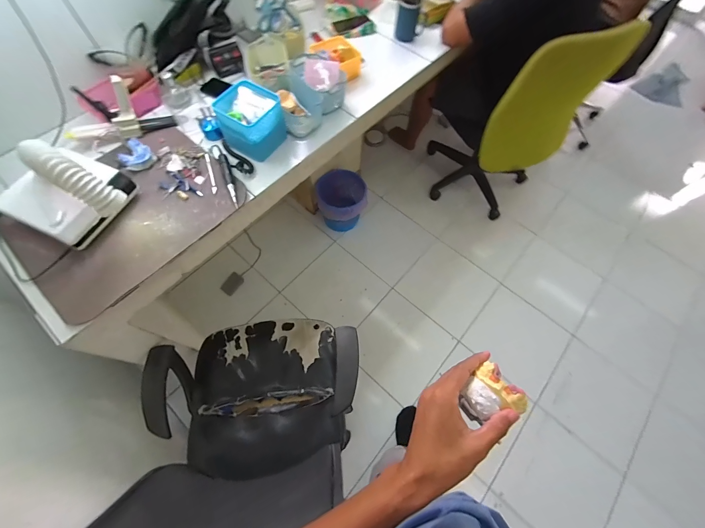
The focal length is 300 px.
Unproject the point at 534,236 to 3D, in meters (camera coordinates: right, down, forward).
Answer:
(1.029, -0.154, 1.678)

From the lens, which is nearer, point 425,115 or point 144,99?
point 144,99

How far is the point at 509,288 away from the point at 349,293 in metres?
0.794

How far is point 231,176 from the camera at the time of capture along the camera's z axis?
764mm

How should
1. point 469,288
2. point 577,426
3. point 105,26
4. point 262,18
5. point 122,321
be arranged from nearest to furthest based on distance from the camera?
point 122,321 → point 105,26 → point 262,18 → point 577,426 → point 469,288

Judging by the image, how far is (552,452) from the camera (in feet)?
4.017

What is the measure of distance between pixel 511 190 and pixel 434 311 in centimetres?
83.1

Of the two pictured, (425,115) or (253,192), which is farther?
(425,115)

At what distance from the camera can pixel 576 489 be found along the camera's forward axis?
118.1 cm

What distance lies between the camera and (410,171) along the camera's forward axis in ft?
6.021

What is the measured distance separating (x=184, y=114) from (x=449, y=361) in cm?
136.8

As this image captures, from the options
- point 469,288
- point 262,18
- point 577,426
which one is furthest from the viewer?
point 469,288

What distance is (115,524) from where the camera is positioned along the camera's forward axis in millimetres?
508

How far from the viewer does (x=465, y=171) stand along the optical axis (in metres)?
1.740

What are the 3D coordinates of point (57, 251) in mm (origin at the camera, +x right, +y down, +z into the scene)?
(-648, -27, 653)

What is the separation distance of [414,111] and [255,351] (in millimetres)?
1538

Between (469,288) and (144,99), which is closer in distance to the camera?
(144,99)

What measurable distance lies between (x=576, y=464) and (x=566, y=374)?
34.4 cm

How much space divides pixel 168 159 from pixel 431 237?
1.263 m

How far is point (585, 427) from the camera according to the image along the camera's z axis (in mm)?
1213

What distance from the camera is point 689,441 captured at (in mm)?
1390

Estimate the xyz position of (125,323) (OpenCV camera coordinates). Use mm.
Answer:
(-524, 138, 685)

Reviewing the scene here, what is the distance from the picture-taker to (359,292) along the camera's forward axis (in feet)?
4.822
